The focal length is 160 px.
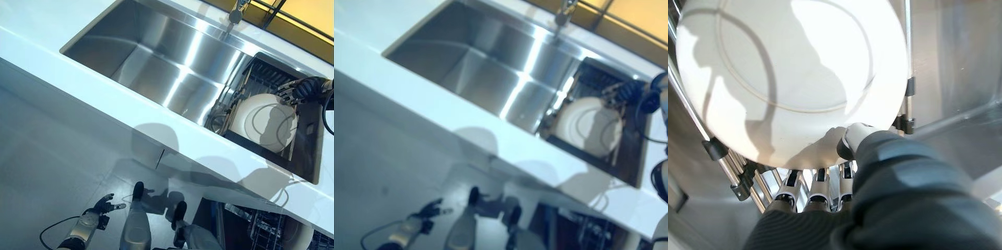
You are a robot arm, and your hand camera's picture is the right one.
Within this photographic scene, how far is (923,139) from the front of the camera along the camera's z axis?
1.363 feet
